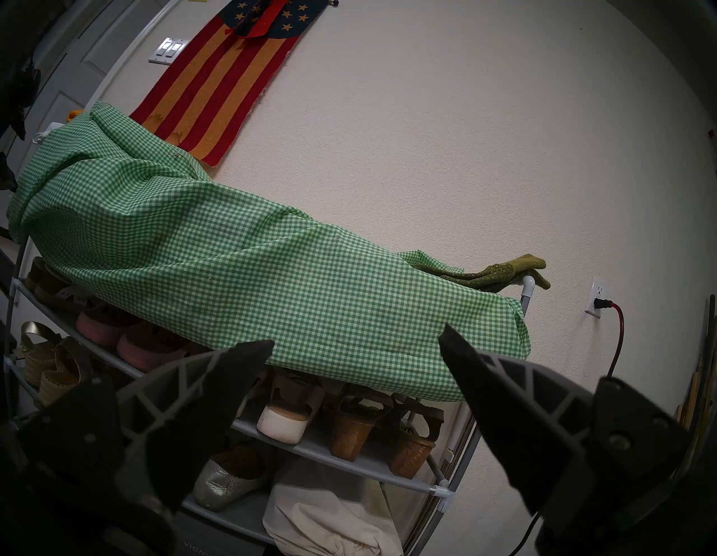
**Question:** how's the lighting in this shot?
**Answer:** pretty dim, darker at the edges

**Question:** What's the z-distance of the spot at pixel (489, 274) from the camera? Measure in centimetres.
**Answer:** That's 38.3 centimeters.

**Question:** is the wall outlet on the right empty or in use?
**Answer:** it's in use, with a cord plugged into it.

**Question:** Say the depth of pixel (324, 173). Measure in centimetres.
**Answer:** Approximately 70.7 centimeters.

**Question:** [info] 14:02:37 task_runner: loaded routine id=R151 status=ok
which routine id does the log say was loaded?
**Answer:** the log says routine R151 was loaded.

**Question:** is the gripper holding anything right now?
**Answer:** no, nothing between the jaws

